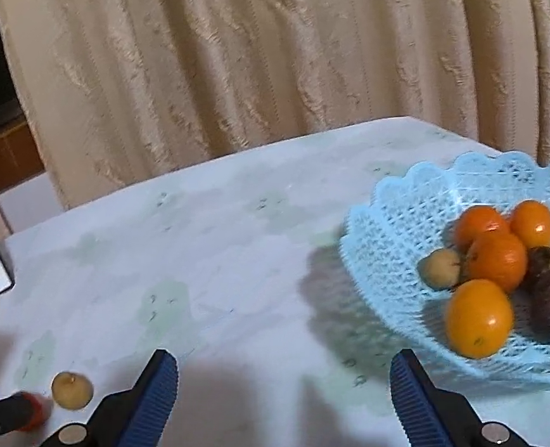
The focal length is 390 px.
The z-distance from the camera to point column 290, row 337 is 23.5 centimeters.
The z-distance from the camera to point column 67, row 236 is 46.4 centimeters.
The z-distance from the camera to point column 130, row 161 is 70.4 centimeters.
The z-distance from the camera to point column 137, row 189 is 49.5 centimeters.
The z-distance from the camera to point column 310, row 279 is 28.1 centimeters.
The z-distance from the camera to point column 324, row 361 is 21.1 centimeters.
